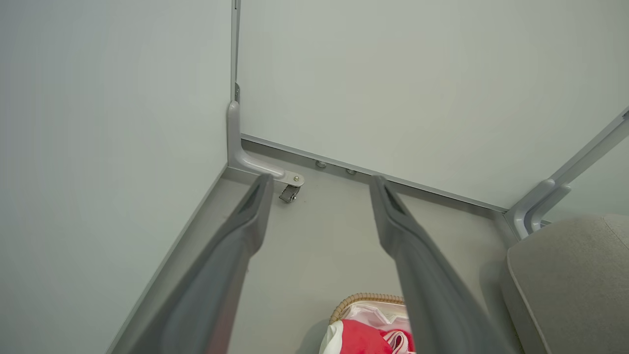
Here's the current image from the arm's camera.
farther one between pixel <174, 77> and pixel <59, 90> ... Pixel <174, 77>.
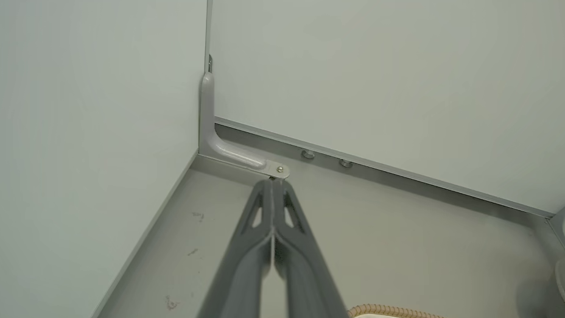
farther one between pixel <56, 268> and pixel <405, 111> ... Pixel <405, 111>.
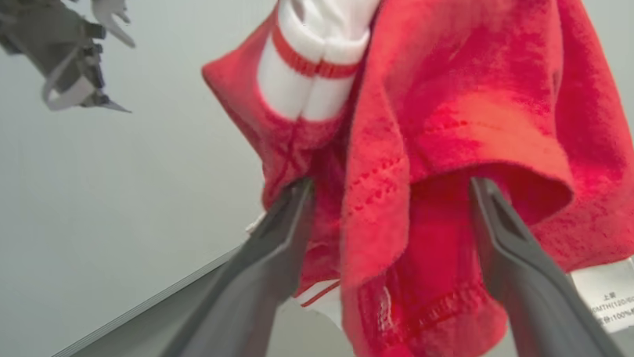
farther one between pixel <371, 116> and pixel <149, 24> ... Pixel <149, 24>.
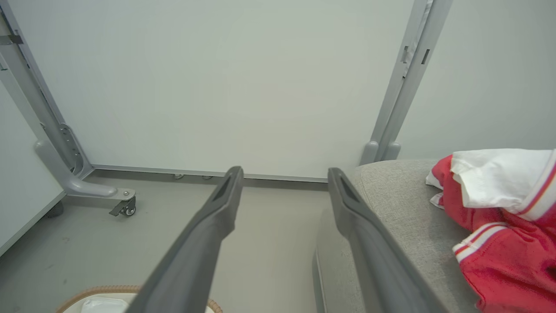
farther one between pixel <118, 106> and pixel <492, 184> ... Pixel <118, 106>.
